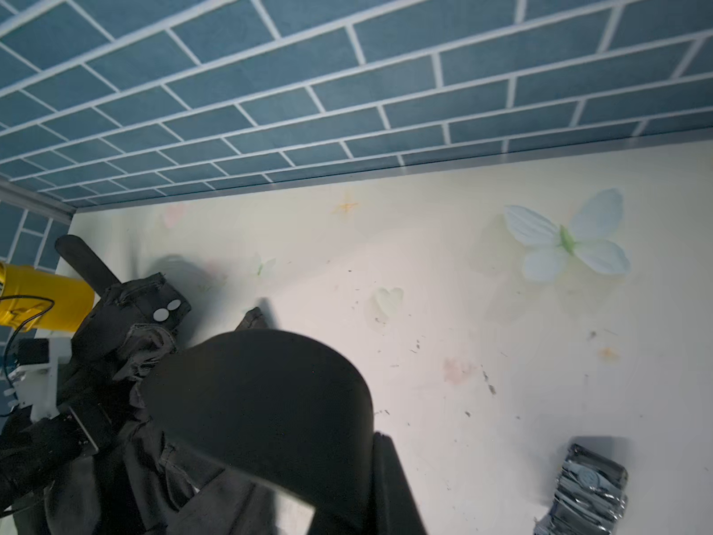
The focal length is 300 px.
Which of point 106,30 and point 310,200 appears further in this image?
point 310,200

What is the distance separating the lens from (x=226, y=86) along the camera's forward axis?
1.036 ft

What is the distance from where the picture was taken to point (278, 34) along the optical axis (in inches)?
10.02

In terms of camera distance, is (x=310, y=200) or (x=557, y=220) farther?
(x=310, y=200)

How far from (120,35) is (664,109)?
0.50m

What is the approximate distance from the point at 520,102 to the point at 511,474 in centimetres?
31.9

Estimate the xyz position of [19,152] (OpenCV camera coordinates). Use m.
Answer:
(-0.533, -0.170, 0.473)

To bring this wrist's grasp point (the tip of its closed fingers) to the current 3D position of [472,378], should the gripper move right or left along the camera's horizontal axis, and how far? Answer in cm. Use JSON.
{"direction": "right", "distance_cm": 11.5}

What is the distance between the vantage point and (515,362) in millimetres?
290

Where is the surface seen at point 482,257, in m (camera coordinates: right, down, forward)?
(0.137, -0.010, 0.328)

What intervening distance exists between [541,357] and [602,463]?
3.29 inches

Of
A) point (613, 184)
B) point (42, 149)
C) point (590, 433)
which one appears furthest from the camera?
point (42, 149)

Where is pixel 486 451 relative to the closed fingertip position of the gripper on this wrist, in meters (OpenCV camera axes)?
(0.122, 0.108, 0.184)

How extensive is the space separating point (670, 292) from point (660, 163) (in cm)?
12.2

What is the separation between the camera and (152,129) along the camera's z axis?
39.3cm

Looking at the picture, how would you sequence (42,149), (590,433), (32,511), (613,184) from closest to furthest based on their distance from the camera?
(590,433) < (613,184) < (32,511) < (42,149)

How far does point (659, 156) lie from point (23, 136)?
0.80 meters

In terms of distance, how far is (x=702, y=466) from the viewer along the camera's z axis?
0.23 meters

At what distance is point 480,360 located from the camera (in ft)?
0.99

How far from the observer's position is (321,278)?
0.39 metres

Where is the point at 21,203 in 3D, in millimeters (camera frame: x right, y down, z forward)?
(-671, -120, 596)

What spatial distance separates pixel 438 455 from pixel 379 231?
0.780 feet

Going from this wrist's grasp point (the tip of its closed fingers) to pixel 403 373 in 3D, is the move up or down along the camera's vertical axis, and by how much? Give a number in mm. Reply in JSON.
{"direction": "down", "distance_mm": 54}

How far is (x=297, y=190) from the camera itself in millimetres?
444

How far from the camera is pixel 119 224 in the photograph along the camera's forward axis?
574 mm

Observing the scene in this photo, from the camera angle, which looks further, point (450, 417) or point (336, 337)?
point (336, 337)

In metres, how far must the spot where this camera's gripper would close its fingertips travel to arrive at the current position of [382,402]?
0.24
